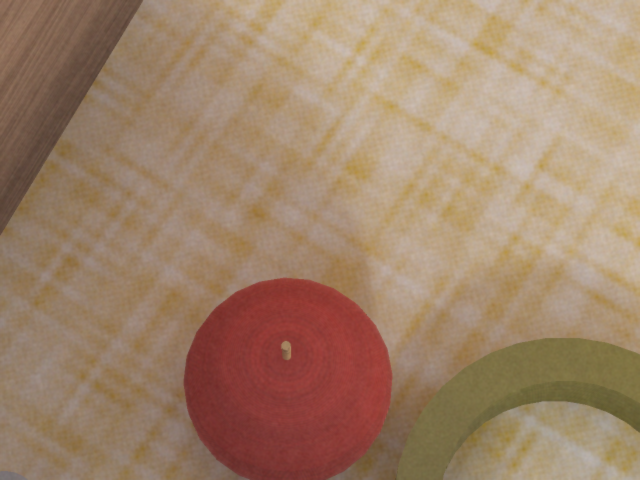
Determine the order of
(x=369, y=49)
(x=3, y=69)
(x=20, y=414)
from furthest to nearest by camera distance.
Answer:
(x=369, y=49)
(x=20, y=414)
(x=3, y=69)

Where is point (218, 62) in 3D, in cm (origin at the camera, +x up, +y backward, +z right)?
(5.9, -57.1, -3.4)

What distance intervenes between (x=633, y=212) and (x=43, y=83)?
19.2cm

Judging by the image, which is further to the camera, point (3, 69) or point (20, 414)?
point (20, 414)

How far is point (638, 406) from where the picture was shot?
510mm

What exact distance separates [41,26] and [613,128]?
0.190 meters

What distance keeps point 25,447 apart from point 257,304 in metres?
0.094

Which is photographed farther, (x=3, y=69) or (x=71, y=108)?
(x=71, y=108)

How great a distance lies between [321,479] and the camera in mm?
495

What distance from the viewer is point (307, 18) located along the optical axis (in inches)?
22.69

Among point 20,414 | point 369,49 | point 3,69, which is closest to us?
point 3,69

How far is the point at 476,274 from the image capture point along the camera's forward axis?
21.49 inches

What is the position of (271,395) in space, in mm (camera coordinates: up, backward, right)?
(-43, -476, -13)

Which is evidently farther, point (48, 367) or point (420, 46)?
point (420, 46)

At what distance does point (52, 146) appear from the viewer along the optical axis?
55.9 cm

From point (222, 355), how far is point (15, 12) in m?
0.112

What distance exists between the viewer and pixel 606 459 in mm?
526

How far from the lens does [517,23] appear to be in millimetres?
576

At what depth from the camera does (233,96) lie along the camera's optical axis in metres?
0.567

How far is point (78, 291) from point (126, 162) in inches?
1.82

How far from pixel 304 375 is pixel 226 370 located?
0.073ft

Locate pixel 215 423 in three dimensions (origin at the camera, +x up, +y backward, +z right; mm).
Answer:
(-52, -484, -29)

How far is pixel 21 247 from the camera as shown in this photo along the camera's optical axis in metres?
0.549
